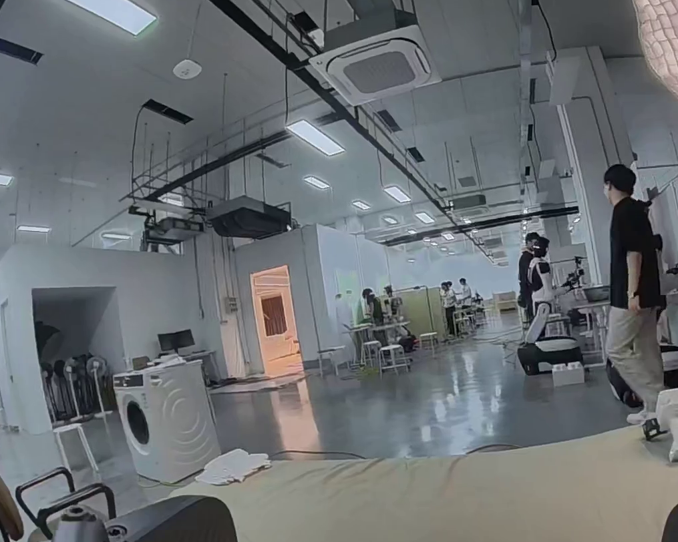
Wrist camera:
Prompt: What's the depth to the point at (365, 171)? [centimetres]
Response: 810.9 cm

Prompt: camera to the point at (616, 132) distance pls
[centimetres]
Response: 487.1 cm

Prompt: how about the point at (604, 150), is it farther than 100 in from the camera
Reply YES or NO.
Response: YES

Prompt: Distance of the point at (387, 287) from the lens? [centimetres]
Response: 792.4 cm

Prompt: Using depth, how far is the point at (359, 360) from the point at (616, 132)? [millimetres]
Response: 6272 mm

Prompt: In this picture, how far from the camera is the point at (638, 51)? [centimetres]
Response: 468.3 cm

